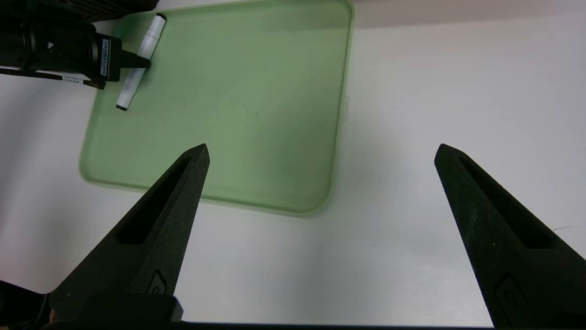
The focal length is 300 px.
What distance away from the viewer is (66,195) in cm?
45.1

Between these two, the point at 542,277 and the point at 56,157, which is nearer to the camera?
the point at 542,277

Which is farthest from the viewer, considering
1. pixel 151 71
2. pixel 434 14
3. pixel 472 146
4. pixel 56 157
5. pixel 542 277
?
pixel 56 157

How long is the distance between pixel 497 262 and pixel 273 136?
0.30 meters

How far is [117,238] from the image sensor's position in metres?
0.07

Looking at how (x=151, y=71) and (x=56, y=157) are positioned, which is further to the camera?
(x=56, y=157)

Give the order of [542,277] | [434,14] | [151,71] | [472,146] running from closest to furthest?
1. [542,277]
2. [472,146]
3. [434,14]
4. [151,71]

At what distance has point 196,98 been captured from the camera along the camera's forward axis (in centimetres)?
40.7

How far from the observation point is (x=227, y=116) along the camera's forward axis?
38.6cm

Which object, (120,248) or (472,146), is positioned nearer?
(120,248)

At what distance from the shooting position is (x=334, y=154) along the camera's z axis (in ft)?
1.09

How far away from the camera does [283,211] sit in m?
0.34

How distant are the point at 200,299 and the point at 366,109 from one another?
29.2 centimetres

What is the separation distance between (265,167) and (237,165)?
0.127 ft

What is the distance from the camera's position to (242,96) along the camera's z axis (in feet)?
1.26

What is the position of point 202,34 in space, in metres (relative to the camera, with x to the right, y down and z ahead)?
(-0.133, -0.190, 0.425)

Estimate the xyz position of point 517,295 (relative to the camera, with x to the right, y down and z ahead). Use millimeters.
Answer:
(53, 31, 70)

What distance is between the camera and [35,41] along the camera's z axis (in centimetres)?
30.6

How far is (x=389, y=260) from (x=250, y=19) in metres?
0.35

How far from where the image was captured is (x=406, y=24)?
337 millimetres

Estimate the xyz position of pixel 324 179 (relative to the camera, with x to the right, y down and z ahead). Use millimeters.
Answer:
(32, 14, 330)

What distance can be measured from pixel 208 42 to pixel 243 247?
286mm

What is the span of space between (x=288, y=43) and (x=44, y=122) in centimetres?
44.1
